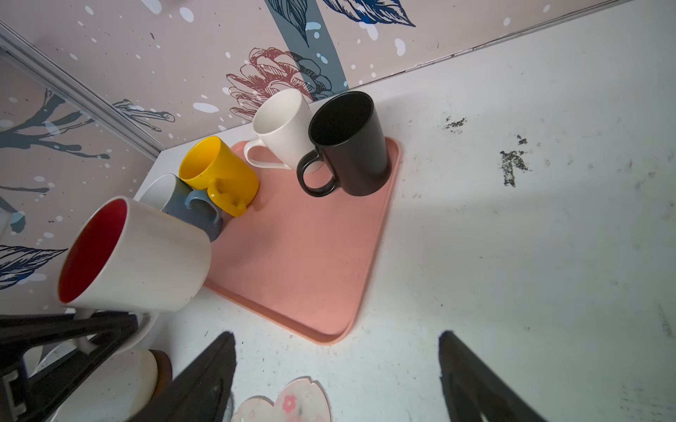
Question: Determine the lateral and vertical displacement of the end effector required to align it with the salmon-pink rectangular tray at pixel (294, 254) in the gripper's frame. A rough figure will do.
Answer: left 6 cm, then down 11 cm

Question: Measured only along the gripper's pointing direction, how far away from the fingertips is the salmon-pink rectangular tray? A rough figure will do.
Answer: 20 cm

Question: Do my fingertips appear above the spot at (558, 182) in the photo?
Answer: no

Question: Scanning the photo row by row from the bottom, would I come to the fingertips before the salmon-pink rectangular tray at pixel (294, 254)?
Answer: yes

